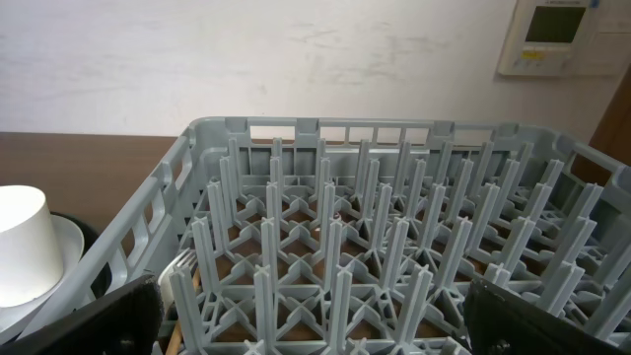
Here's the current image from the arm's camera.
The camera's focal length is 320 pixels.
(1) side-to-side offset of the pale plate seen at [16, 316] from fingertips
Give it in cm.
Solution: Left by 23.8 centimeters.
(2) How much further along its pointing direction must the tool tip go to reach the level of the pale plate seen at [16, 316], in cm?
Solution: Approx. 11.1 centimeters.
(3) Q: Based on the wrist camera image, which vertical direction must the end effector shift to point directly at the pale plate seen at [16, 316]?
Solution: Down.
